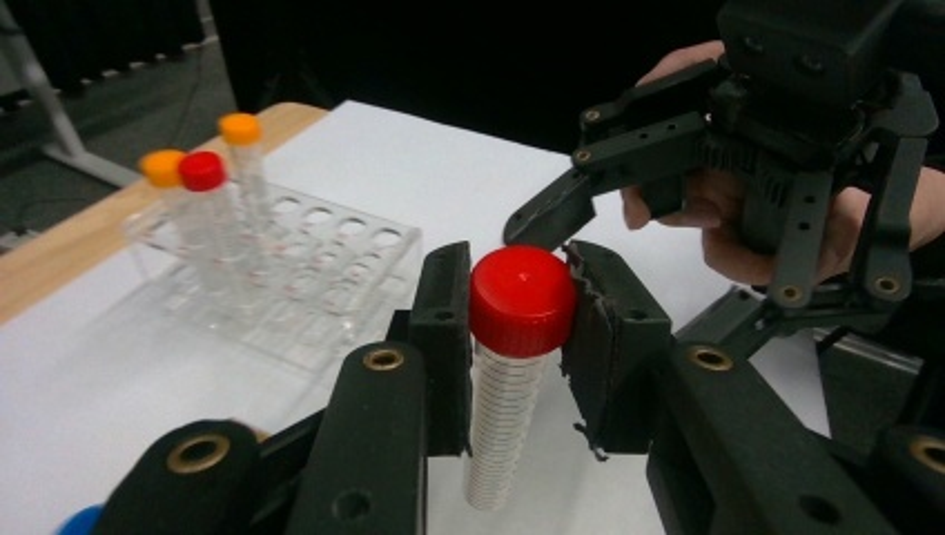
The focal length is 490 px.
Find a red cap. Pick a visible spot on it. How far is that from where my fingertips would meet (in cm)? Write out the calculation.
Where the fingertips would meet: at (513, 300), depth ≈ 11.4 cm
Red cap: at (201, 170), depth ≈ 22.7 cm
Forward = object depth - fingertip depth = 22.7 - 11.4 = 11.3 cm
Right of the fingertips ≈ -13.7 cm
Down from the fingertips ≈ -5.4 cm
Straight-line distance = √(forward² + right² + down²) = √(11.3² + (-13.7)² + (-5.4)²) = 18.6 cm
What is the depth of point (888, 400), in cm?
115.0
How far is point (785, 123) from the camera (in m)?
0.163
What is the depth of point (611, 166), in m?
0.186
